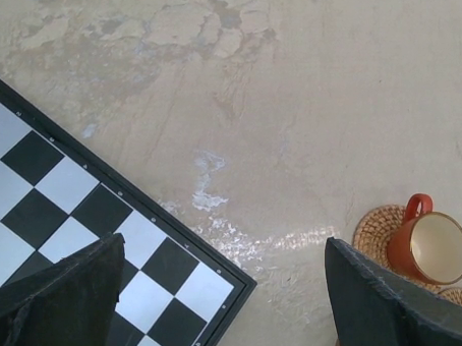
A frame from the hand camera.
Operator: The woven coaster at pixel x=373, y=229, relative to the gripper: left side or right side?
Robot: right
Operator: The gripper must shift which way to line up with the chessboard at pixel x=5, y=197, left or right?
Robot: left
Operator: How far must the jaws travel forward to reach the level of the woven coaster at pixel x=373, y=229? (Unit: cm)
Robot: 15.0
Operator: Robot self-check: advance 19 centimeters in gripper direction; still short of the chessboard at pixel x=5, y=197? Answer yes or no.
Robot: no
